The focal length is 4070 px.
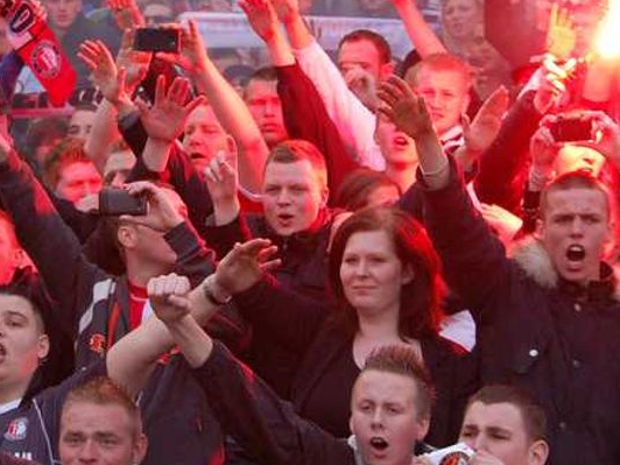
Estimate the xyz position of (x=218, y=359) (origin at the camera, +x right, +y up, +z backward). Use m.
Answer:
(-0.21, -0.30, -9.55)

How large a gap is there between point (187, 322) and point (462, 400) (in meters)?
1.52

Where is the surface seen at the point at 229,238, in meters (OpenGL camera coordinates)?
(-0.23, -0.02, -11.58)

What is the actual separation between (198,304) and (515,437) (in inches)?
38.9

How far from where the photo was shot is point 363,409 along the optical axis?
31.5 feet

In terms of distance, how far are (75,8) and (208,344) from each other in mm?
9845

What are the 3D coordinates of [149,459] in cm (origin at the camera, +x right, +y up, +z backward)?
(-42, -60, -1067)

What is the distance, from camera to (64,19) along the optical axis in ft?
62.9

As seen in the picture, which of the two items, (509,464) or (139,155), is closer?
(509,464)

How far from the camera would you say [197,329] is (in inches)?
374

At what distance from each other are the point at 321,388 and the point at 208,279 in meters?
0.89

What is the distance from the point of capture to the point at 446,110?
1335 cm

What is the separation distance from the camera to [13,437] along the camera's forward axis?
35.5 feet

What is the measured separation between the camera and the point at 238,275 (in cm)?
972

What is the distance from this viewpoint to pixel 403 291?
423 inches

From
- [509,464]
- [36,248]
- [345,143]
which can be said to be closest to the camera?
[509,464]

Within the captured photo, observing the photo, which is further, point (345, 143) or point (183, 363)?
point (345, 143)

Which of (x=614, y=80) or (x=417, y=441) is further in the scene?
(x=614, y=80)

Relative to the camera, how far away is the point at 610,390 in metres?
10.7

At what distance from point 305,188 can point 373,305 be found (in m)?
1.13

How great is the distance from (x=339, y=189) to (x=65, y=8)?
6.93 metres

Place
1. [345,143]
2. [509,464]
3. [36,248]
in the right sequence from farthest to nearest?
[345,143]
[36,248]
[509,464]

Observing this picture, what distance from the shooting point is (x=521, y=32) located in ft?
51.6
